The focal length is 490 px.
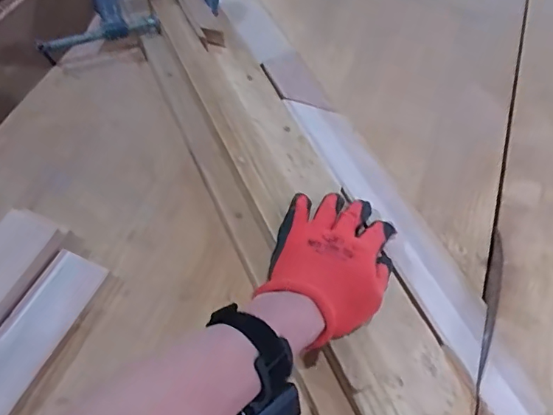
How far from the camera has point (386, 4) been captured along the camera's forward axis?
2.745 ft

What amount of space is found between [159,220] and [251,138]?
142mm

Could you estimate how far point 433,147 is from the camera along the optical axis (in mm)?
620

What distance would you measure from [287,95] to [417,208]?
22.5 cm

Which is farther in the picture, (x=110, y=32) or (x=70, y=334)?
(x=110, y=32)

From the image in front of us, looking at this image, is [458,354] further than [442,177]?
No

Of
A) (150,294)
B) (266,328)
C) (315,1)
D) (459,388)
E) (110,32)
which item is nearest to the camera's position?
(266,328)

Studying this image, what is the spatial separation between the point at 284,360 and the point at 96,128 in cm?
43.4

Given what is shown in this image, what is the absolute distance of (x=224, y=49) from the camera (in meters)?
0.688

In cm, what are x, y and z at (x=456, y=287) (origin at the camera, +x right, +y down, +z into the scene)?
(18.2, 8.1, 50.4)

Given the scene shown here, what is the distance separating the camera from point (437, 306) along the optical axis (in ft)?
1.596

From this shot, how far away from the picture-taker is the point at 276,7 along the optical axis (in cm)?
77.7

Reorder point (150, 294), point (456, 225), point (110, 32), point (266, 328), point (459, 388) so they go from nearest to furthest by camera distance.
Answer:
point (266, 328), point (459, 388), point (150, 294), point (456, 225), point (110, 32)

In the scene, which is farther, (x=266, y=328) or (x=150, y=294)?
(x=150, y=294)

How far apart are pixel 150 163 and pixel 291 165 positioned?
0.574 ft

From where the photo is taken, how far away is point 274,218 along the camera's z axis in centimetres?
49.3

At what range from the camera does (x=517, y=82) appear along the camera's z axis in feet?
2.322

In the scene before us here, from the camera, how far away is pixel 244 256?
517mm

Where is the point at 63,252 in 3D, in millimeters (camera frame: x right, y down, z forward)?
(-225, 48, 511)

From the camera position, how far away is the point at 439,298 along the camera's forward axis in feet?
1.615

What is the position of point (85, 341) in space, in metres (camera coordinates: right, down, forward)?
(-0.186, 0.130, 0.471)

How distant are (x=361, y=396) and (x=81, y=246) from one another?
1.075 ft

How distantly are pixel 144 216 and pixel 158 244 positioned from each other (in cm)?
4.2
